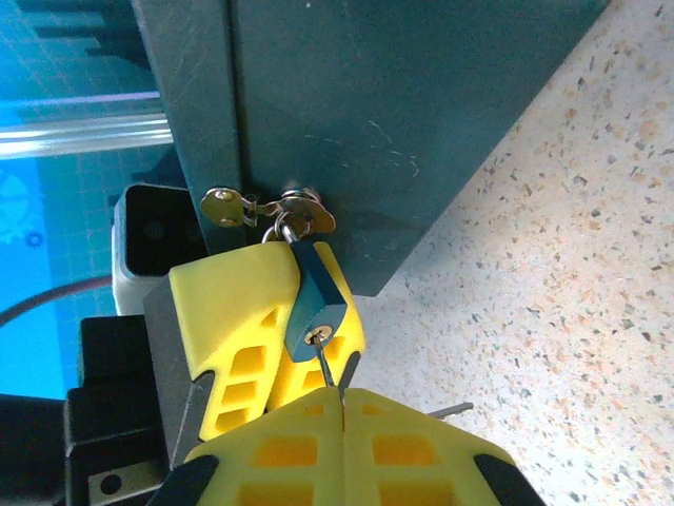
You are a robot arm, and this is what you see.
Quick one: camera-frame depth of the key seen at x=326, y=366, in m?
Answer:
~0.114m
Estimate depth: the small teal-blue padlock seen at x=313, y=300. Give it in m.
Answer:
~0.104m
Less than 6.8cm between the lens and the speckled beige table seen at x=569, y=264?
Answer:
nope
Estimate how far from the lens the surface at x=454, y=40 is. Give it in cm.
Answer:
~7.2cm
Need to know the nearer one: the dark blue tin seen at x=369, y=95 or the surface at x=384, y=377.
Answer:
the dark blue tin seen at x=369, y=95
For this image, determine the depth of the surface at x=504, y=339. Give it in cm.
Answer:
~16.9cm
